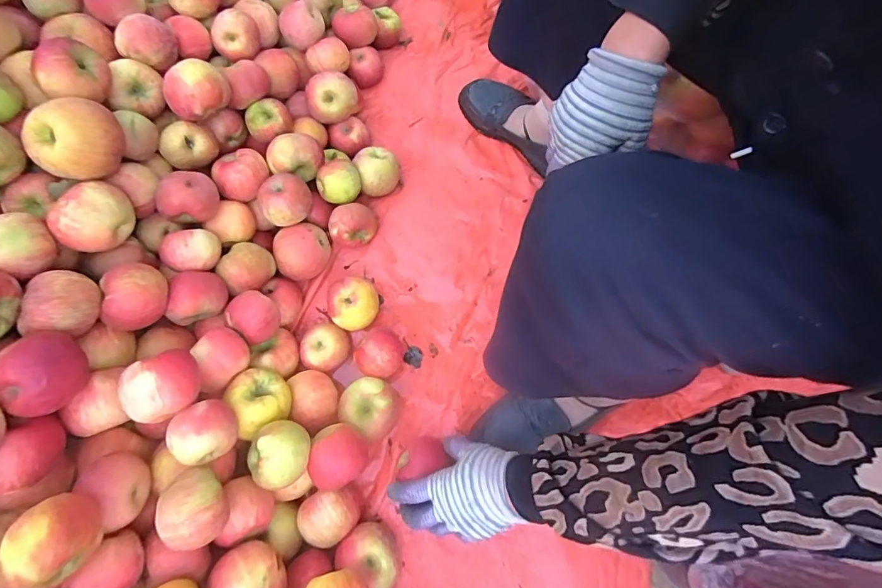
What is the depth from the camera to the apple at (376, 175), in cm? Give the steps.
Edge pixels: (376, 146), (376, 197)
Real size parallel to the image plane: about 8.1 cm
Apparent size = 197 - 146 = 51 px
Focal length: about 460 px
Distance from the camera = focal length * real size / apparent size = 460 * 8.1 / 51 = 73.1 cm
